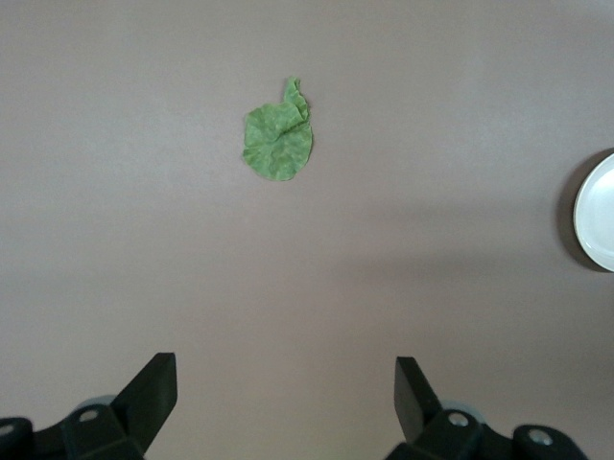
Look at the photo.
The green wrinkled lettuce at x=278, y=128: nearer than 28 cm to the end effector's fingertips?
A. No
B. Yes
A
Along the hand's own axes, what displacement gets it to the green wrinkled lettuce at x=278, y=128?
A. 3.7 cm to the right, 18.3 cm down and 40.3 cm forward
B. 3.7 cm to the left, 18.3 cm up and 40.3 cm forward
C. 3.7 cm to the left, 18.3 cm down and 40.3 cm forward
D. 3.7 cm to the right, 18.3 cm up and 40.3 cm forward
B
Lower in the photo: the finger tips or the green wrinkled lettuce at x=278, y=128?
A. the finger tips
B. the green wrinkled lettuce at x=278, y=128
A
